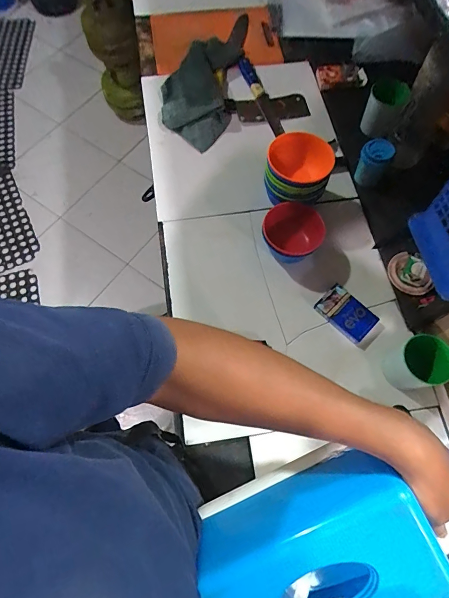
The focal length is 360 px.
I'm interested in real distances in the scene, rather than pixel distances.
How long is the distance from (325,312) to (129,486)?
0.440m

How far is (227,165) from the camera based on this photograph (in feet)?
2.437

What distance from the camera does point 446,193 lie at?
32.2 centimetres

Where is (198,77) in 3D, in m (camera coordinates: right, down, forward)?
(-0.057, -0.487, 0.796)

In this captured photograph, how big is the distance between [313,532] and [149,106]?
2.732ft

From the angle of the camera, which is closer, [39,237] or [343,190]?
[343,190]

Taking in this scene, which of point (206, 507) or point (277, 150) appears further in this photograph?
point (277, 150)

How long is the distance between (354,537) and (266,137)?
2.307ft

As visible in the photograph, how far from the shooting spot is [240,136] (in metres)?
0.777

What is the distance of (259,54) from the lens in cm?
85.9

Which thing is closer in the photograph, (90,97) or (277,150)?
(277,150)

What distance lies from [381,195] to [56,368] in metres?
0.667

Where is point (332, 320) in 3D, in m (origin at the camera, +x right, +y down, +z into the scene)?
(0.182, 0.037, 0.611)

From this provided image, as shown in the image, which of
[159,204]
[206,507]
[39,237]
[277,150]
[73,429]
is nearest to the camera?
[73,429]

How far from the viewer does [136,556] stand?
0.230 metres

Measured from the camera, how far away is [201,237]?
732mm

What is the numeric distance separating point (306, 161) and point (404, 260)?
0.820ft

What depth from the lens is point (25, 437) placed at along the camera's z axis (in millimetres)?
188

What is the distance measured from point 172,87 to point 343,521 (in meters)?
0.853

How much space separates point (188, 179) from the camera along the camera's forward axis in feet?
2.388

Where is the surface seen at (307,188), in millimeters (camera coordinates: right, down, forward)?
(141, -188, 617)

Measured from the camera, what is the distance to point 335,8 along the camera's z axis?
886 millimetres

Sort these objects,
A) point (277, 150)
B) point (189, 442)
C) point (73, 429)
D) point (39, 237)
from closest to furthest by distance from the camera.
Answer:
point (73, 429)
point (189, 442)
point (277, 150)
point (39, 237)
